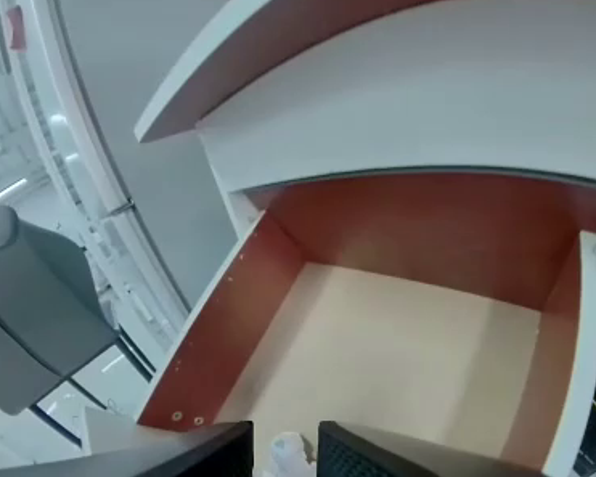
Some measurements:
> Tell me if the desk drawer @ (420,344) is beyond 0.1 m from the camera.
Yes.
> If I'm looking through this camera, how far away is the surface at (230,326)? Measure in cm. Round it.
24 cm.
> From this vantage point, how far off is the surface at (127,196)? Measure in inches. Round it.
19 in.
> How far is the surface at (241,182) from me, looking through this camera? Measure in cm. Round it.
24 cm.
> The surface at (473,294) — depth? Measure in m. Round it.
0.19 m.
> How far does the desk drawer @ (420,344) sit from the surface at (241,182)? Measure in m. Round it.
0.22 m.
